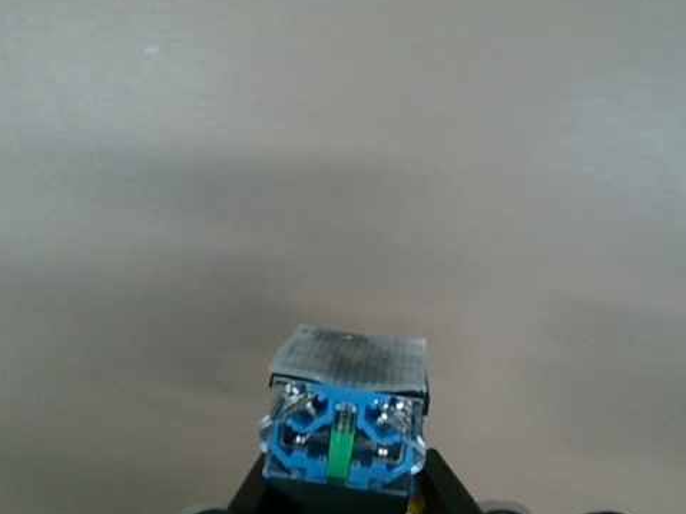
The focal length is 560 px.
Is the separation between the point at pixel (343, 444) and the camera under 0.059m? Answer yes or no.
No

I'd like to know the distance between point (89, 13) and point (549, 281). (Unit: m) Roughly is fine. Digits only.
0.28

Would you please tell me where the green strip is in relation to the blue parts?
The green strip is in the middle, between the blue parts.

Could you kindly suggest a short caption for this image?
A small blue and green device against a plain greyish surface.

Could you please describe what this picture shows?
A small device with a blue, clear and green front and a grey textured top sits at the bottom of the view, against a plain, greyish-beige surface with soft shadows.

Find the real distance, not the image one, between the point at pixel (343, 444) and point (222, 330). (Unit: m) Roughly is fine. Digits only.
0.21

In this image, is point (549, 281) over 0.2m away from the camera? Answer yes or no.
Yes

